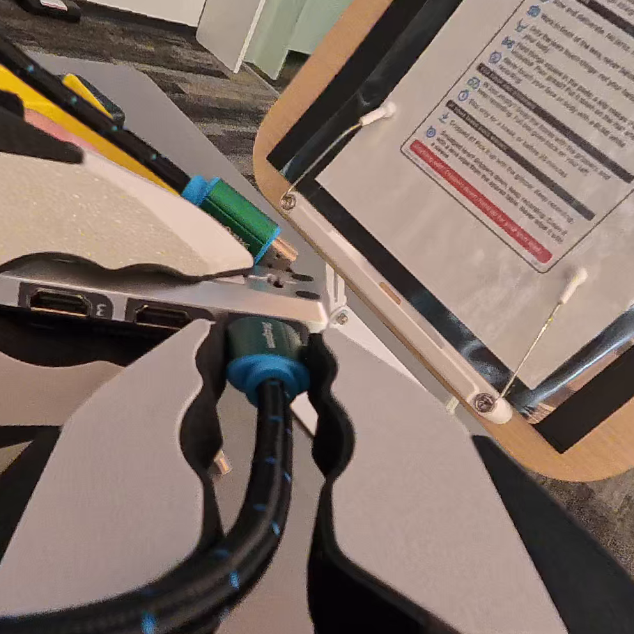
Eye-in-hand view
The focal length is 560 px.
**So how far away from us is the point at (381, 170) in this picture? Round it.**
Around 0.40 meters.

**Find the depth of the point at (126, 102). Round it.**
Around 0.72 meters.

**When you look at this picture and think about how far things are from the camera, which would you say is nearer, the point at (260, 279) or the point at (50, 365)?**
The point at (50, 365).

